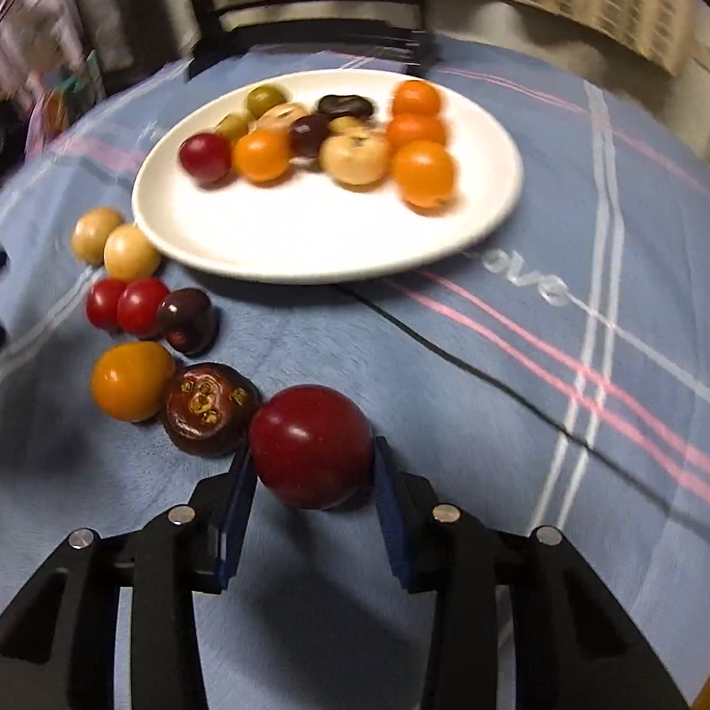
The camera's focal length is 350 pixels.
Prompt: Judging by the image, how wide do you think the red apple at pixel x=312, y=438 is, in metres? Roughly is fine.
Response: 0.04 m.

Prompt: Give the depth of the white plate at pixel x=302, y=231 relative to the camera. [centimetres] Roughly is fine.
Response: 19 cm.

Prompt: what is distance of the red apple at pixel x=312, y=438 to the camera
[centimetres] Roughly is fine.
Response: 10 cm.

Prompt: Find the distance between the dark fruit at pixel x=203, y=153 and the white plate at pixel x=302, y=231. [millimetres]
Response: 89 mm.

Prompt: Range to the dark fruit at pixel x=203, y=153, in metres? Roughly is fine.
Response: 0.19 m.

